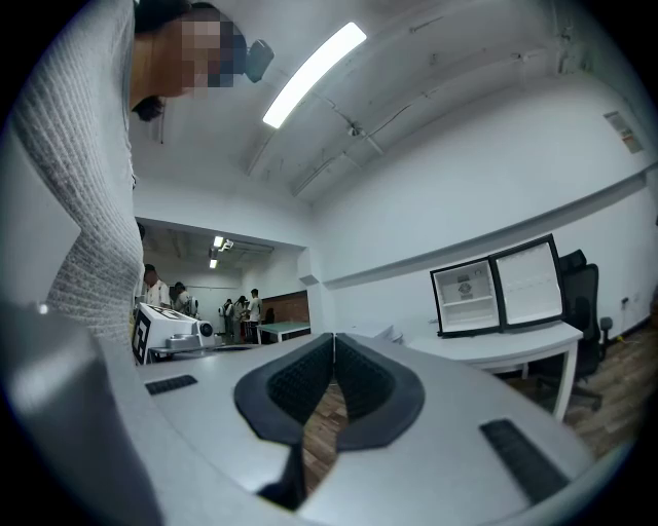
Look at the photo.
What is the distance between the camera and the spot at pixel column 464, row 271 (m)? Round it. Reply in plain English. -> The spot at pixel column 464, row 271 has a depth from the camera of 1.01 metres.
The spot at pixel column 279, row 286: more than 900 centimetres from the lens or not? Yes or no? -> no
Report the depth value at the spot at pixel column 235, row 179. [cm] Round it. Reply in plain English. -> The estimated depth of the spot at pixel column 235, row 179 from the camera is 225 centimetres.
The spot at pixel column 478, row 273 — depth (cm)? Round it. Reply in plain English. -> The spot at pixel column 478, row 273 appears at a camera distance of 93 centimetres.
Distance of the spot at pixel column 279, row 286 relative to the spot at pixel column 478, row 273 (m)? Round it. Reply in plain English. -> The 3D distance between the spot at pixel column 478, row 273 and the spot at pixel column 279, row 286 comes to 4.21 metres.
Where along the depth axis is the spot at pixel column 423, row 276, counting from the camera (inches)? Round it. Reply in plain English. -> The spot at pixel column 423, row 276 lies at roughly 66 inches from the camera.
